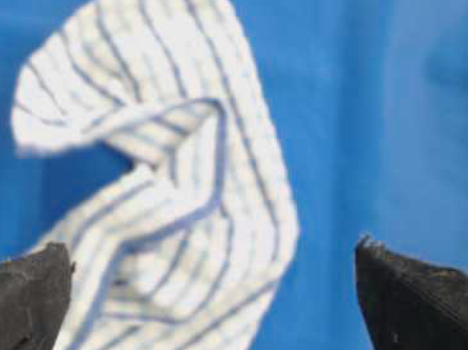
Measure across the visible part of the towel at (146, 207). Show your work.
Real size ≈ 12.9 cm
Opposite edges: (67, 214), (291, 195)
Apparent size = sqrt((291 - 67)^2 + (214 - 195)^2) = 225 px
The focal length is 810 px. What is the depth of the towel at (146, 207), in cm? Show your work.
Distance from the camera = focal length * real size / apparent size = 810 * 12.9 / 225 = 46.4 cm
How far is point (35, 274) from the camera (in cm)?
14.3
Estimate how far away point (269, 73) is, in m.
0.517
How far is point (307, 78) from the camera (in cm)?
52.0
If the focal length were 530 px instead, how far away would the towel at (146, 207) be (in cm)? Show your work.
Distance from the camera = focal length * real size / apparent size = 530 * 12.9 / 225 = 30.4 cm
